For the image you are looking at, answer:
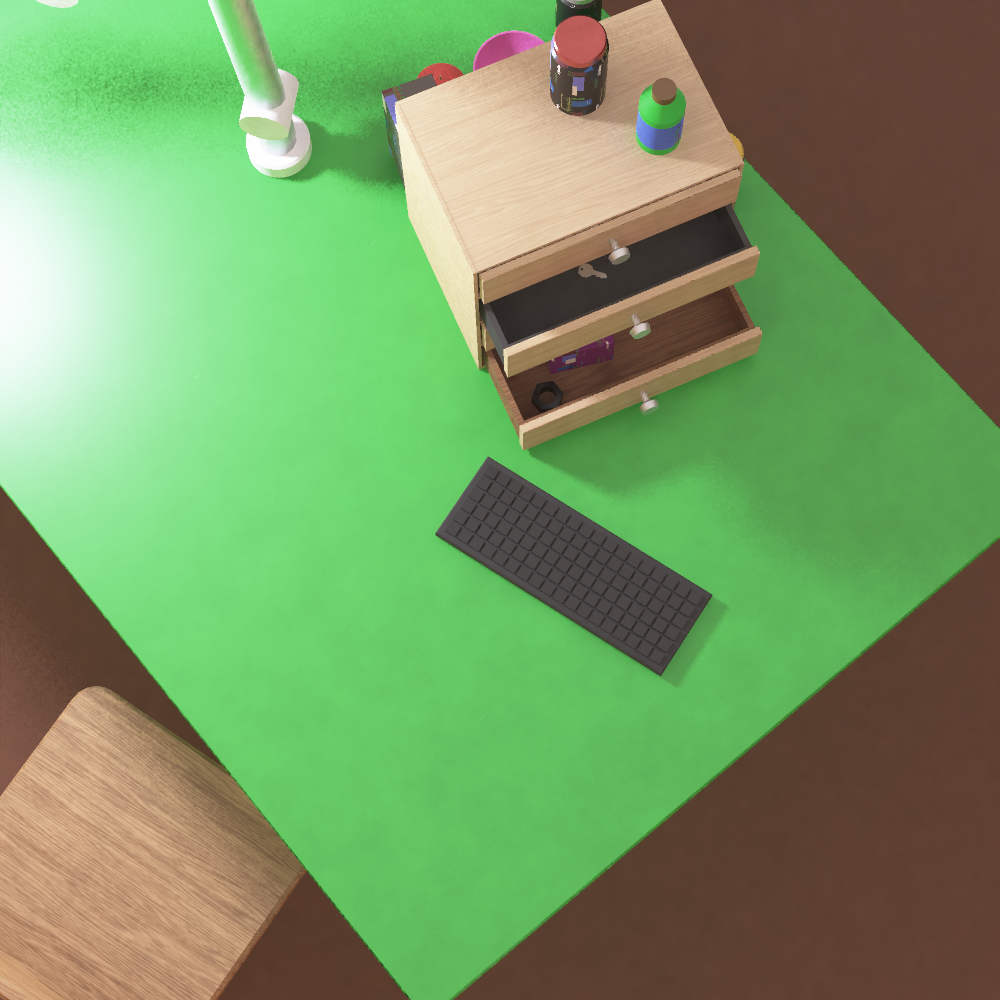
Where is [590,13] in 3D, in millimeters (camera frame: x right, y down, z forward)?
(128, -687, 3060)

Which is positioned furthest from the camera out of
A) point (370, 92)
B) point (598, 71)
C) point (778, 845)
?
point (778, 845)

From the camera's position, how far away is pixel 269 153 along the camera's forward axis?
305.2cm

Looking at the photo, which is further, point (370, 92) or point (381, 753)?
point (370, 92)

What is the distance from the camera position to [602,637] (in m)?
2.876

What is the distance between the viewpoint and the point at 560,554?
9.540 ft

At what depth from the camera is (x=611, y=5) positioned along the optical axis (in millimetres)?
4096

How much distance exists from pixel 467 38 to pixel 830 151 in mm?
1085

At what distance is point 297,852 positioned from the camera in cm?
281.3

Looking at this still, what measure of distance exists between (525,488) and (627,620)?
228 mm

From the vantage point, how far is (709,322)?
118.34 inches

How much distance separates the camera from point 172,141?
3.102m

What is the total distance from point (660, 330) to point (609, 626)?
0.429 meters

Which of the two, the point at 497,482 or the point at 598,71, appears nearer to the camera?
the point at 598,71

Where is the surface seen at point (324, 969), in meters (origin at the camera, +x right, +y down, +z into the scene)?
(-0.291, 0.779, 3.595)

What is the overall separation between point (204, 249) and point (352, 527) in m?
0.461

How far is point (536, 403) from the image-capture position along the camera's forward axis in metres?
2.953

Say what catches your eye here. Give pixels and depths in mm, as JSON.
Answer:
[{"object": "bottle", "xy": [660, 117], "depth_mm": 2622}, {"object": "nut", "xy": [546, 388], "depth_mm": 2967}]
